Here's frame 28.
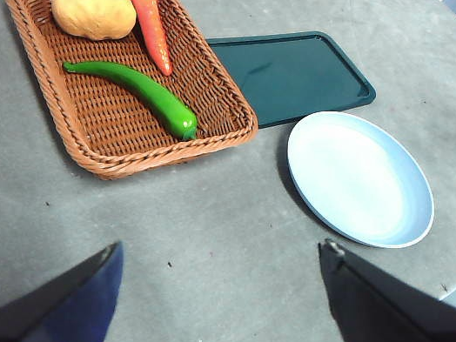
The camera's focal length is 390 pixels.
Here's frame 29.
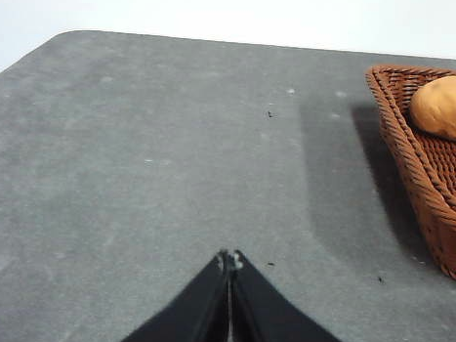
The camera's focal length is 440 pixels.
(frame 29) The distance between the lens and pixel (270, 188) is 37.8 cm.
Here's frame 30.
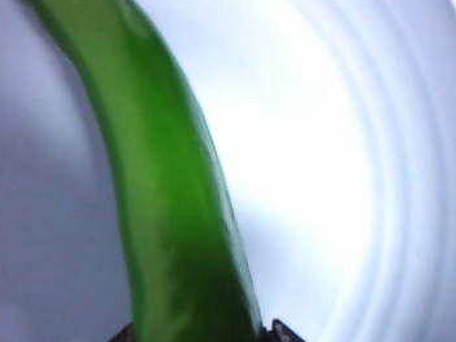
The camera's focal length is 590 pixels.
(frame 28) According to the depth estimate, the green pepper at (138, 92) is 43.1 cm from the camera.
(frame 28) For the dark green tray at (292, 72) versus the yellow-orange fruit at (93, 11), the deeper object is the dark green tray.
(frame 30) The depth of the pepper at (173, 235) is 12.0 cm.
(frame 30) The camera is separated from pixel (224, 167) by 22.7 cm.
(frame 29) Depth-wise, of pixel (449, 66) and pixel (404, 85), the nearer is pixel (404, 85).
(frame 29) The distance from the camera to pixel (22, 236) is 30.8 cm.
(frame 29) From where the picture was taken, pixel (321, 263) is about 30.4 cm away.
